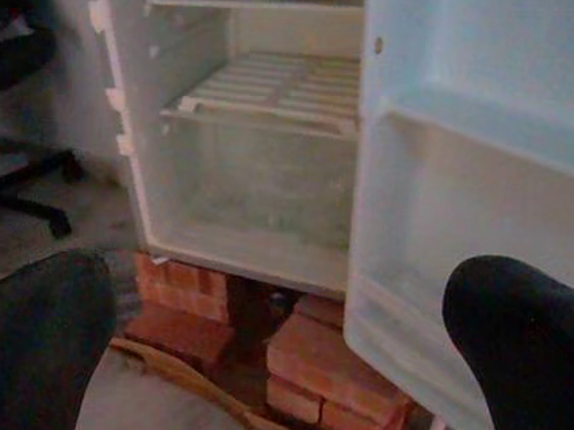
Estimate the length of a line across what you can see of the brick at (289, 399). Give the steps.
Real span ~ 9.0 cm
Edge pixels: (267, 390), (319, 412)
Span in the image = sqrt((319 - 267)**2 + (412 - 390)**2) = 56 px
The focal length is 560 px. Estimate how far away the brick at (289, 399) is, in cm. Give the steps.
Depth = focal length * real span / span in the image = 560 * 9.0 / 56 = 90.0 cm
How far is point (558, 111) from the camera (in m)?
0.453
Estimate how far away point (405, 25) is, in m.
0.505
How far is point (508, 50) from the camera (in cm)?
47.0
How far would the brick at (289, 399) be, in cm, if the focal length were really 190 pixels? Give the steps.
Depth = focal length * real span / span in the image = 190 * 9.0 / 56 = 30.5 cm
